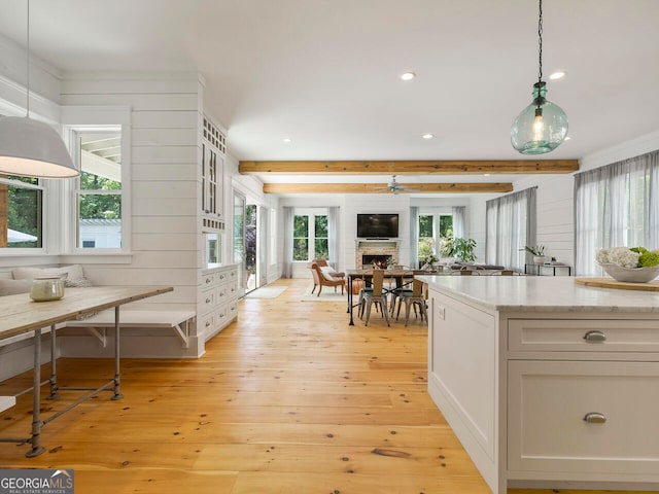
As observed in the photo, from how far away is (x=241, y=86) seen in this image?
3523 millimetres

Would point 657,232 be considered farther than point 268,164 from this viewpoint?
No

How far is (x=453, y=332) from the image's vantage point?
2.00m

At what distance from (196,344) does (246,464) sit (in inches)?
72.7

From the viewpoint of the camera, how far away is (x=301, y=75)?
3.28 meters

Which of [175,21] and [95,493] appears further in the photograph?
[175,21]

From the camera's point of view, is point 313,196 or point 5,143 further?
point 313,196

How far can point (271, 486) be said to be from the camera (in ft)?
5.17

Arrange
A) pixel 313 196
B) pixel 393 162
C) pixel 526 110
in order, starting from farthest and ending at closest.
1. pixel 313 196
2. pixel 393 162
3. pixel 526 110

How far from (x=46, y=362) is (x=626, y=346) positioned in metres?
4.36

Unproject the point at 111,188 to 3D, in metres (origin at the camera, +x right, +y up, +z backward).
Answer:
(-2.23, 0.60, -3.37)

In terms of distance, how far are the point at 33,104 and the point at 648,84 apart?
234 inches

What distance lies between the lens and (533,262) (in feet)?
24.1

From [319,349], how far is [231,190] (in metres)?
3.63

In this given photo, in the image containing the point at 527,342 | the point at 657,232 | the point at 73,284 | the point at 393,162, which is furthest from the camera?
the point at 393,162

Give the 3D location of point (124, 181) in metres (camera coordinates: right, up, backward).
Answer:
(-2.04, 0.65, -3.27)

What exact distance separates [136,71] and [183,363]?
115 inches

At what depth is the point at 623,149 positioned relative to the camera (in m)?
5.26

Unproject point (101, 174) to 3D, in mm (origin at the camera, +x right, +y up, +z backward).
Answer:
(-2347, 747, -3387)

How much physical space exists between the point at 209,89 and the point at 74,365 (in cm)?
308

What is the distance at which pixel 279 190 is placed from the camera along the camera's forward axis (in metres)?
8.71

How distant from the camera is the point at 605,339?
1.47m

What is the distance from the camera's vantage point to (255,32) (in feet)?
8.64
